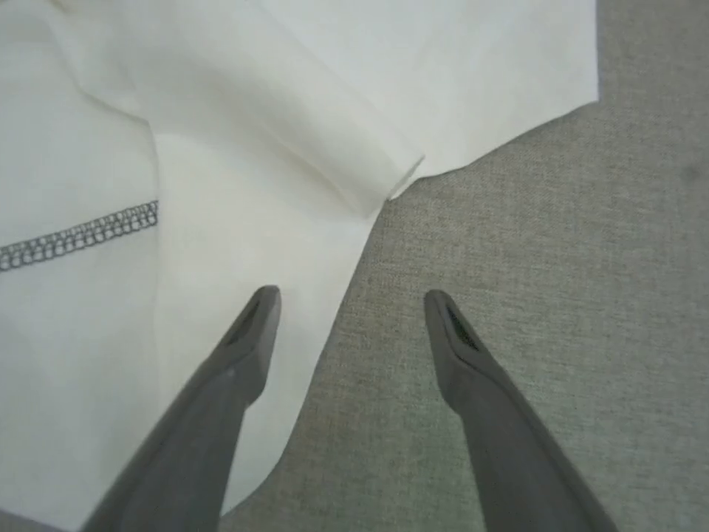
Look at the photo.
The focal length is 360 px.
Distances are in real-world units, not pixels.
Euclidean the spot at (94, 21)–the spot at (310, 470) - 17.0 centimetres
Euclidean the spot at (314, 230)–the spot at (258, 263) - 2.2 centimetres
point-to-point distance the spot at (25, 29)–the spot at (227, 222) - 11.0 centimetres
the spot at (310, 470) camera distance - 10.7 centimetres
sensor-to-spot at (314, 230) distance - 12.2 centimetres
